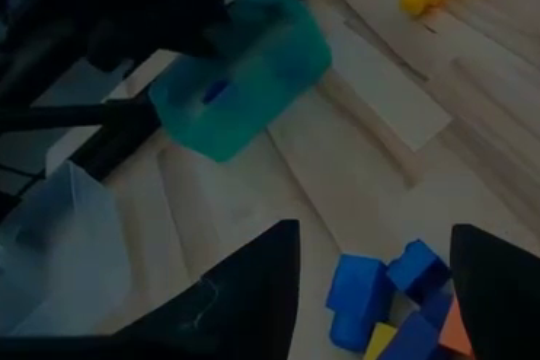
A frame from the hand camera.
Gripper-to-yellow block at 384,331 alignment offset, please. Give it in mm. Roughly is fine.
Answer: right 21 millimeters, down 152 millimeters
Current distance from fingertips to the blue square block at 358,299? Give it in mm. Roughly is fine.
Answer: 208 millimeters
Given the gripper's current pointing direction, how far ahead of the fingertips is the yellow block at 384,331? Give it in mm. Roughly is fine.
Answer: 146 millimeters
